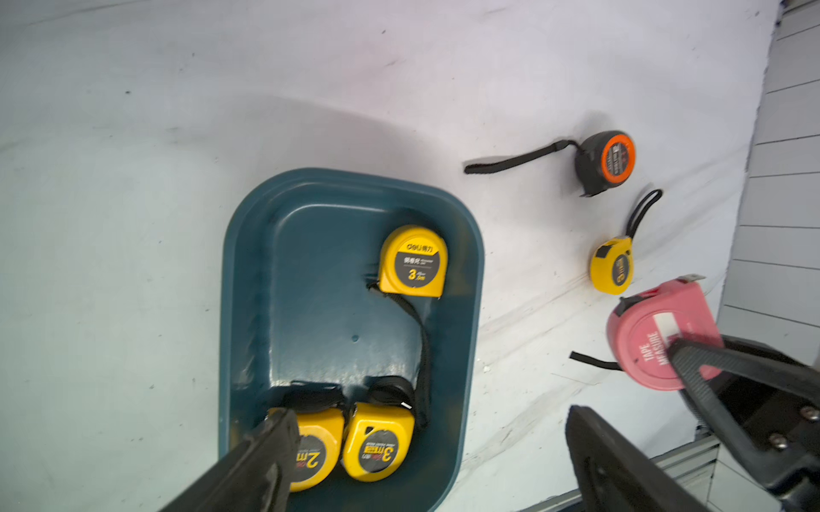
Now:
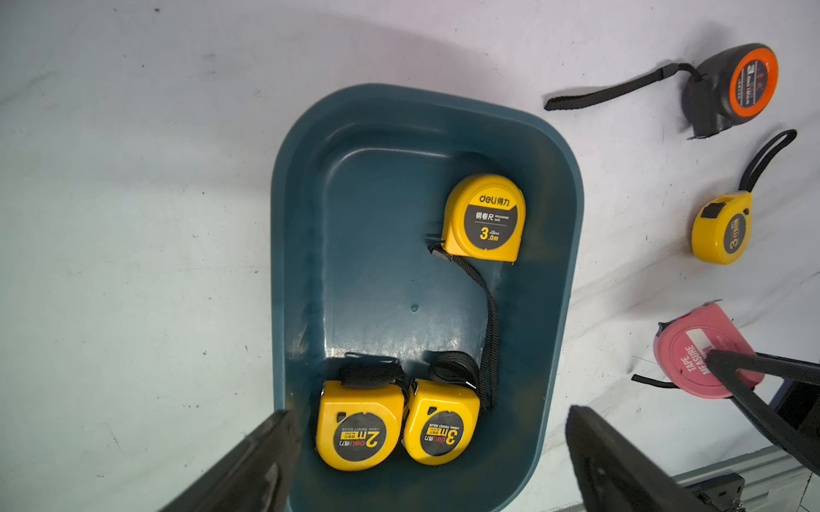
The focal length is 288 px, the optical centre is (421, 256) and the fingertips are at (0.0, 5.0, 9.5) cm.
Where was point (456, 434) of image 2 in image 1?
[392, 450]
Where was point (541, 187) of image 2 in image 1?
[457, 237]
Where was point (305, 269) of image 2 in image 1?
[253, 308]
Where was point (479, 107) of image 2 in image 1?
[401, 184]
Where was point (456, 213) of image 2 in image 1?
[388, 258]
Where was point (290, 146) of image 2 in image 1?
[240, 215]
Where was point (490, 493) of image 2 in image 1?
[420, 506]
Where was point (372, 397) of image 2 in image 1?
[314, 421]
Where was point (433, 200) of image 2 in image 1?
[370, 246]
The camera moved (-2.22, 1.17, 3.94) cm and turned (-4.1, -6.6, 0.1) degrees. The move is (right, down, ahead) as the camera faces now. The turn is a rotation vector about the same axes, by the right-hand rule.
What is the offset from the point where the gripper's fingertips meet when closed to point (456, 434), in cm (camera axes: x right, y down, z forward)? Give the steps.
Same point in image 1: (392, 450)
Lens distortion: small
Without the rotation = (392, 450) rotated by (4.1, 6.6, -0.1) degrees = (426, 421)
Disparity in x = 426 - 456 = -30 px
Pixels from centre = 426 - 421 = 5 px
Depth = (focal length * move right - pixels from centre * move ahead) / disparity = (288 * (-2.22) - 5 * 3.94) / (-30) = (-639.36 - 19.7) / (-30) = -659.06 / (-30) = 22.0 cm
Right of the camera ≈ 2.7 cm
Down from the camera ≈ 12.7 cm
From the fingertips = (right, down, depth) - fingertips = (2.7, 12.7, 22.0) - (0.0, 5.0, 9.5) = (2.7, 7.7, 12.5) cm
Would the fingertips close on that exact spot? no
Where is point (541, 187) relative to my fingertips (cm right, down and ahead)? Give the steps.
Same point in image 1: (457, 237)
Lens distortion: small
Without the rotation = (457, 237) rotated by (4.1, 6.6, -0.1) degrees = (492, 215)
Disparity in x = 492 - 541 = -49 px
Pixels from centre = 492 - 421 = 71 px
Depth = (focal length * move right - pixels from centre * move ahead) / disparity = (288 * (-2.22) - 71 * 3.94) / (-49) = (-639.36 - 279.74) / (-49) = -919.1 / (-49) = 18.8 cm
Right of the camera ≈ 7.8 cm
Down from the camera ≈ -4.2 cm
From the fingertips = (right, down, depth) - fingertips = (7.8, -4.2, 18.8) - (0.0, 5.0, 9.5) = (7.8, -9.2, 9.3) cm
Would the fingertips close on that exact spot? no
